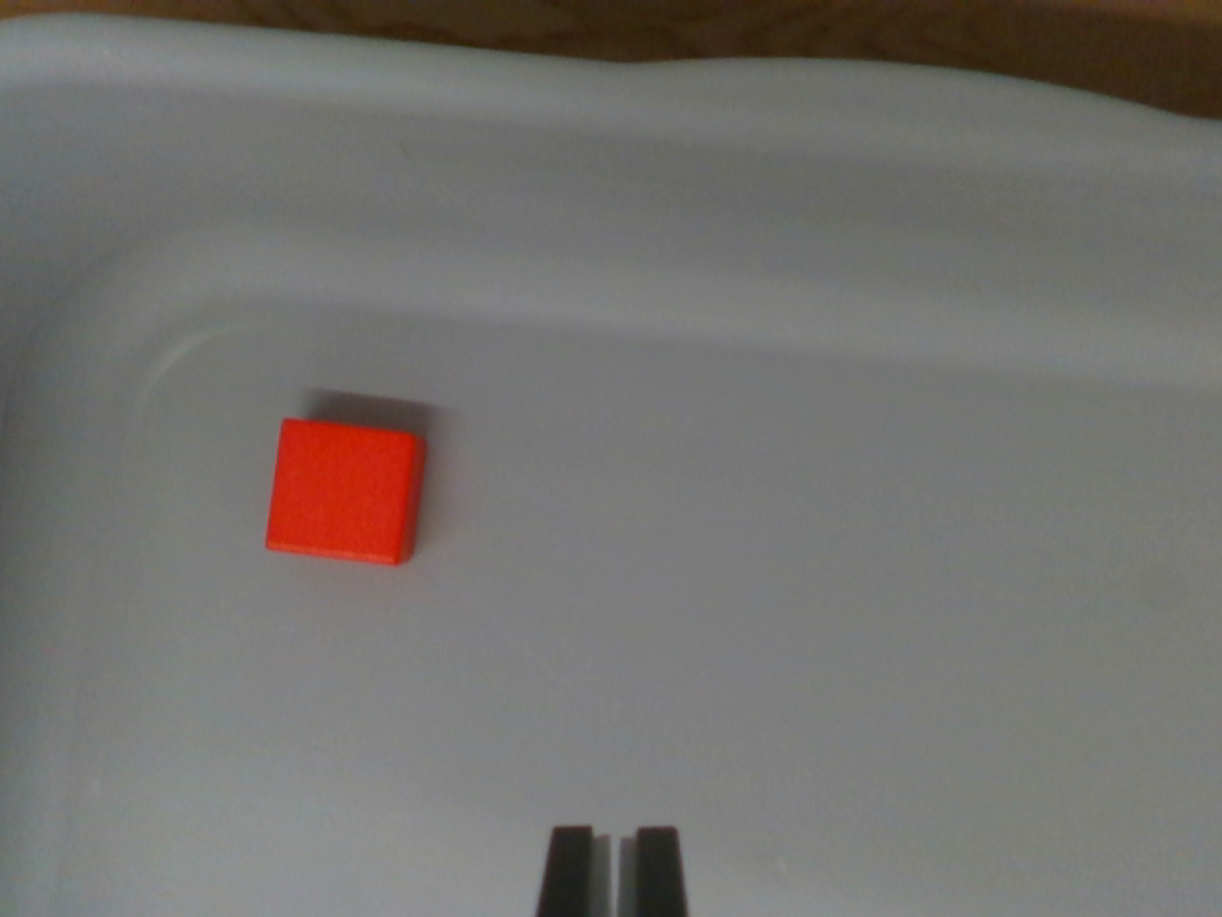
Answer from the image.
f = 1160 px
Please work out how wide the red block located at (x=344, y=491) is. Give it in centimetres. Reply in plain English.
Side to side, the width of the red block located at (x=344, y=491) is about 4.7 cm.
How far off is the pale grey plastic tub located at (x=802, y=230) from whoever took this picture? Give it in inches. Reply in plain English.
The range from the camera to the pale grey plastic tub located at (x=802, y=230) is 14.2 in.
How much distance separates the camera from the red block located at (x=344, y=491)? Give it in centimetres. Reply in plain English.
From where the picture was taken, the red block located at (x=344, y=491) is about 38.4 cm away.
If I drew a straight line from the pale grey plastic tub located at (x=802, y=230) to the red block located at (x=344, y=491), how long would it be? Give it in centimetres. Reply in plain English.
Measured in 3D, the distance from the pale grey plastic tub located at (x=802, y=230) to the red block located at (x=344, y=491) is 17.0 cm.
